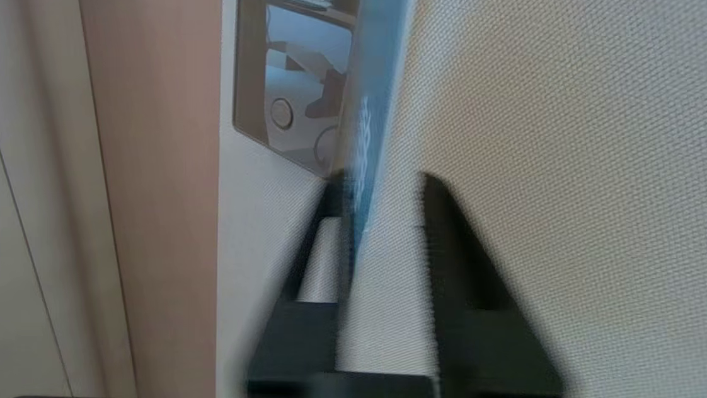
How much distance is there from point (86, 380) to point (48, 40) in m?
0.509

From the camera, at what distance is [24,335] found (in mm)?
522

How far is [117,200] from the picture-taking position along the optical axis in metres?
0.530

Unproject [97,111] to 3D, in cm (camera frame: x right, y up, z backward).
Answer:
(-30.8, 10.5, -48.3)

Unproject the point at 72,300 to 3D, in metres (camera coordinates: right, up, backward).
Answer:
(-0.394, -0.142, -0.557)

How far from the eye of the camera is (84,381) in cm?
62.5

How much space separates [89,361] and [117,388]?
0.105m

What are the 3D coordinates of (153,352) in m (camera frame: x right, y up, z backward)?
(-0.307, -0.236, -0.612)

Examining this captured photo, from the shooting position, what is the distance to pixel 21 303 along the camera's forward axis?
0.503 metres

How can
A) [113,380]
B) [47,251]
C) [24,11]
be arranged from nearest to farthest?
1. [24,11]
2. [47,251]
3. [113,380]

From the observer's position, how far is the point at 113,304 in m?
0.621

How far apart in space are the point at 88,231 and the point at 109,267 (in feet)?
0.250

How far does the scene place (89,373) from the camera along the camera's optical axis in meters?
0.626

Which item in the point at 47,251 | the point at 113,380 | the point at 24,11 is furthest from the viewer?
the point at 113,380

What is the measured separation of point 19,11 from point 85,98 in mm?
107

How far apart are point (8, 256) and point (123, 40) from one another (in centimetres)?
29.9

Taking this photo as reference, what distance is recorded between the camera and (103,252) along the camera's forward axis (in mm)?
574

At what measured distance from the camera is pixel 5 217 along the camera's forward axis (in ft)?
1.479

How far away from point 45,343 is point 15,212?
0.690ft

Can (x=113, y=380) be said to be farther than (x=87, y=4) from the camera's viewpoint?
Yes

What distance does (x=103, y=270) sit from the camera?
0.584m

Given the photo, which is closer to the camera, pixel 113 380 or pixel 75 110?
pixel 75 110
